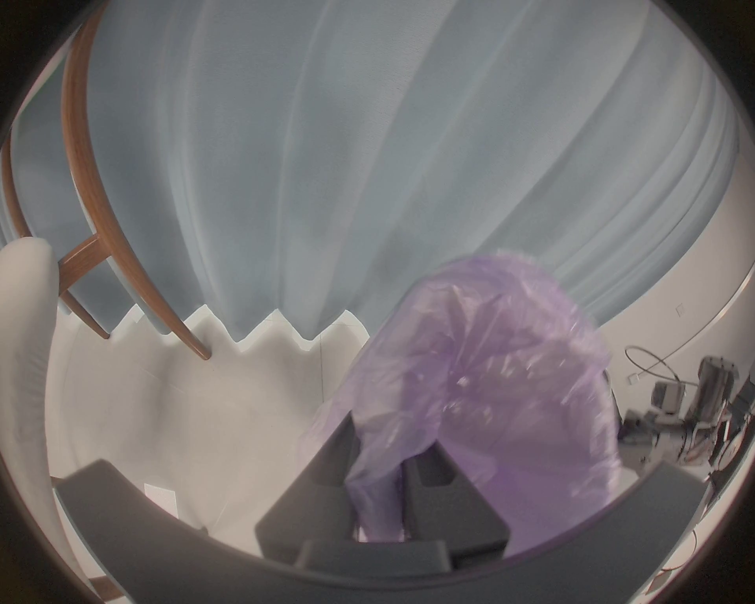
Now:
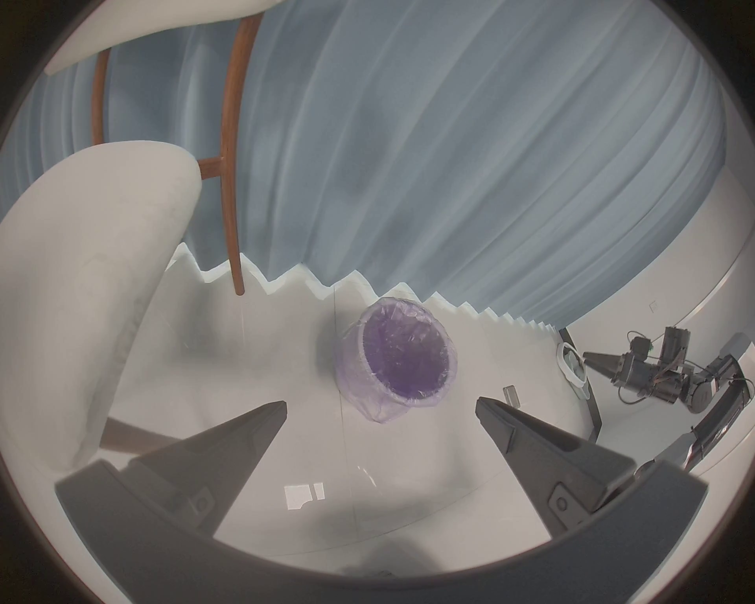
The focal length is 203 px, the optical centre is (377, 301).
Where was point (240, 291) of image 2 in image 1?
[205, 355]
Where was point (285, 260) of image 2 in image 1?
[249, 314]
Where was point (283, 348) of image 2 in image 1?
[260, 424]
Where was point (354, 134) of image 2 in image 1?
[302, 132]
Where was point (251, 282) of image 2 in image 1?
[219, 342]
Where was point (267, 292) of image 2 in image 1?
[239, 351]
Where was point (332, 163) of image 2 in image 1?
[281, 184]
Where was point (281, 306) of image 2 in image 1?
[255, 369]
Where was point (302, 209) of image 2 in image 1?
[252, 256]
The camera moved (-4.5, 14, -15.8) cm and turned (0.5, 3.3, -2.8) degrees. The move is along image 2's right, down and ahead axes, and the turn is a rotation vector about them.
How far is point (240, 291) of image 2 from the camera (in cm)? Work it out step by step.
Same point in image 1: (205, 355)
Lens distortion: too large to triangulate
Depth ≈ 52.1 cm
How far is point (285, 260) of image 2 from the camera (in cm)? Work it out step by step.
Same point in image 1: (249, 314)
Lens distortion: too large to triangulate
Depth ≈ 56.0 cm
